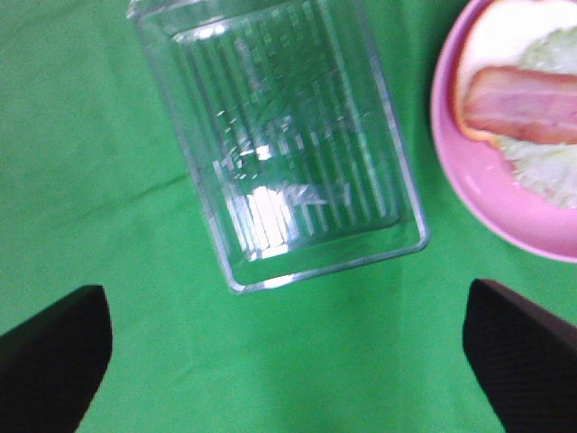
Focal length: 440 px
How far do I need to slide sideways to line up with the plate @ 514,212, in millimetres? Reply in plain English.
The sideways correction needed to align the end effector with the plate @ 514,212 is 160 mm right.
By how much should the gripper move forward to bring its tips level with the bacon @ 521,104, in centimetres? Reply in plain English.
The fingertips would draw even with the bacon @ 521,104 after a forward move of 17.8 cm.
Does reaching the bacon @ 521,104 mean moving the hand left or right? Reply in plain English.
Compared with the jaws, the bacon @ 521,104 is off to the right.
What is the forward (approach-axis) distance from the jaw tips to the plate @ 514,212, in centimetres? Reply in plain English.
Projected onto the approach axis, the distance from the fingertips to the plate @ 514,212 comes to 18.2 cm.
